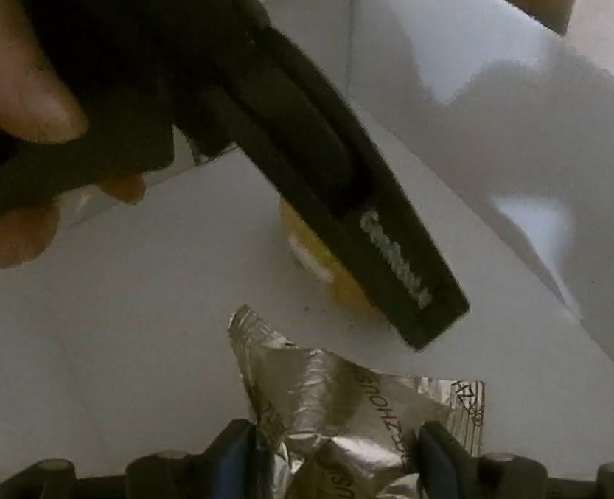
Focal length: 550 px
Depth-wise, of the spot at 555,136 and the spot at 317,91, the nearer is the spot at 317,91.
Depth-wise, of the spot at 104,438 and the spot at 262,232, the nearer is the spot at 104,438.
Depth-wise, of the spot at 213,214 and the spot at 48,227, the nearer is the spot at 48,227.
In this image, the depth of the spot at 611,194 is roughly 0.178 m.
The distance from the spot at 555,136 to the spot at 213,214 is 0.163 m.
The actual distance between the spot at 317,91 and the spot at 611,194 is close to 0.133 m.
